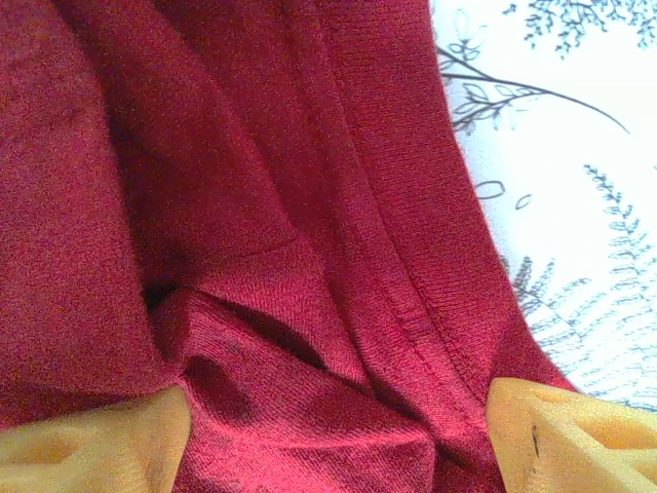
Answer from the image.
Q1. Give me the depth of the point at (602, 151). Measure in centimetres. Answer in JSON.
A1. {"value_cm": 8.5}

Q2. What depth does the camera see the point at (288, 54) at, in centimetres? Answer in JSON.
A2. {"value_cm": 7.9}

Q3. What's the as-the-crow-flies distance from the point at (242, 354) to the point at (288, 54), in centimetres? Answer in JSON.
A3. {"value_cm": 6.4}

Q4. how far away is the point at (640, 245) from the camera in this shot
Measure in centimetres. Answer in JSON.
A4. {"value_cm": 9.2}

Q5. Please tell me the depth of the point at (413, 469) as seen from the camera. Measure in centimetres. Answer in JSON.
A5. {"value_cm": 10.3}

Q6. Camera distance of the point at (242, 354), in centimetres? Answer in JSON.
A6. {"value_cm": 9.0}

